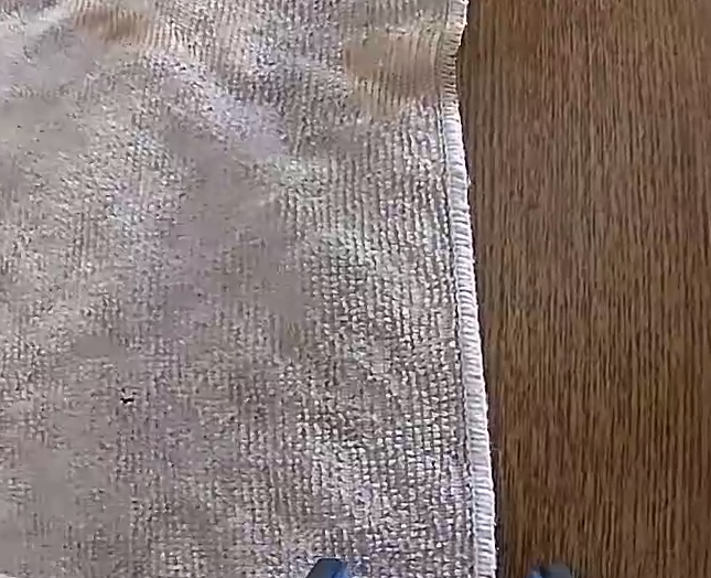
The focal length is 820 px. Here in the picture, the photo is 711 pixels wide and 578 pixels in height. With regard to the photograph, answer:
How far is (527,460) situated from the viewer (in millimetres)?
164

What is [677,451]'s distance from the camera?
0.160 metres

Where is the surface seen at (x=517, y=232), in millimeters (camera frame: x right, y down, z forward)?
(35, -13, 179)

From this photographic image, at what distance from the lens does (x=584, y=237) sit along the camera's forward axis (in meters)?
0.176

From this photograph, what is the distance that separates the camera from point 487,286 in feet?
0.577

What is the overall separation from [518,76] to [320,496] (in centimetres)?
10.6

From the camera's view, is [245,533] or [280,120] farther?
[280,120]

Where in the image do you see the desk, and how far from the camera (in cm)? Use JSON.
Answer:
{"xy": [697, 206], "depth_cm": 17.6}

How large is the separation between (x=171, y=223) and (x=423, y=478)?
8.1 cm

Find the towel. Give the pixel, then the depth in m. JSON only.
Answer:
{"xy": [67, 188], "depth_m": 0.193}

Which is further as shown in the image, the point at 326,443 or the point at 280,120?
the point at 280,120

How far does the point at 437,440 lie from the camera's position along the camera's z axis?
0.166 meters

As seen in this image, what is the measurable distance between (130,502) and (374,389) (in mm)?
58

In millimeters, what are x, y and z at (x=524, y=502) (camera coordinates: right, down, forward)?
(34, 43, 161)

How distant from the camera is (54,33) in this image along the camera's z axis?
0.208 metres

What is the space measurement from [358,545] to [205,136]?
0.325 feet

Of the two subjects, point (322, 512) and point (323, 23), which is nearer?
point (322, 512)

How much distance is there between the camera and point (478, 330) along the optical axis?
173 mm

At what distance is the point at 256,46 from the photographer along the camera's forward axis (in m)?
0.199
